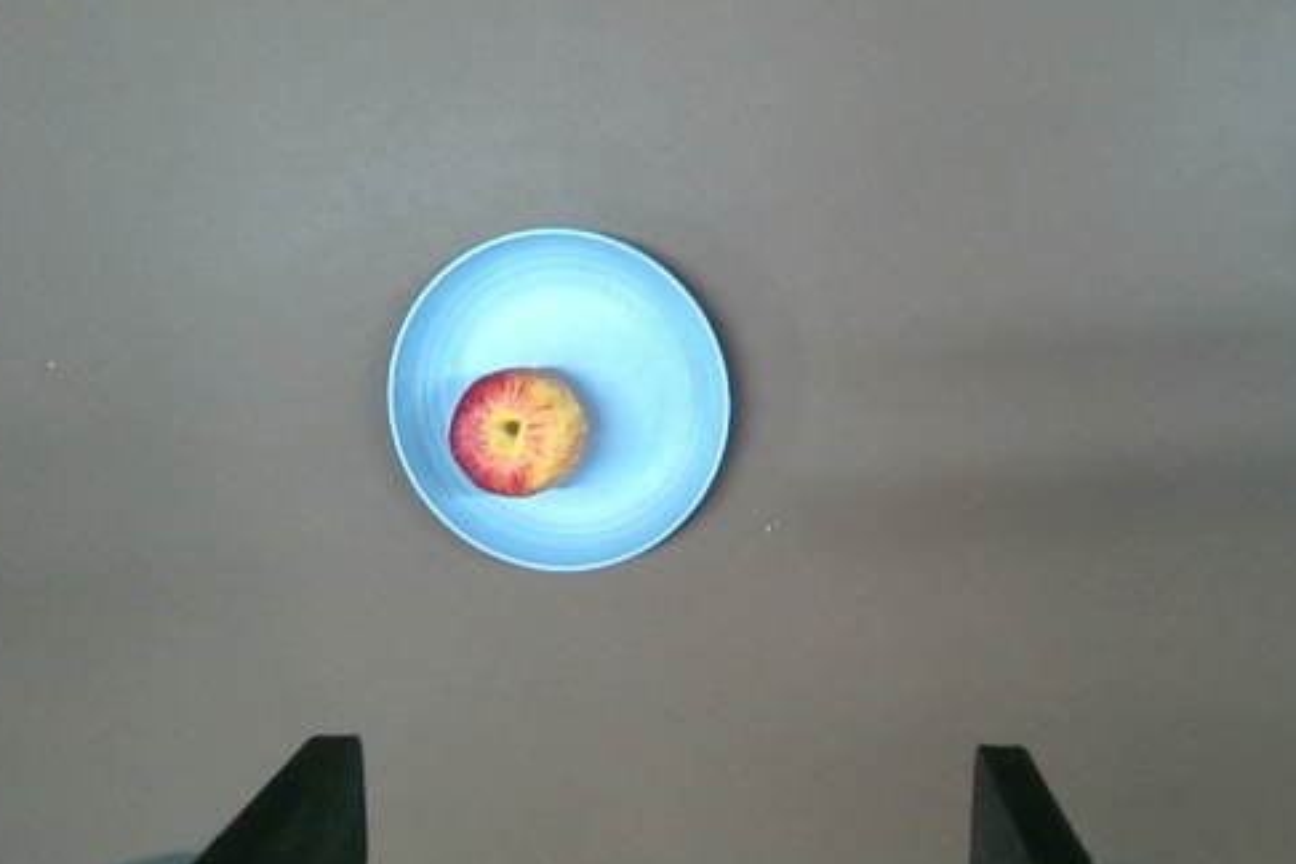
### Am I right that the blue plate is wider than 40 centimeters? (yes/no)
no

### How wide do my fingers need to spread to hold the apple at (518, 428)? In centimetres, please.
7.3 centimeters

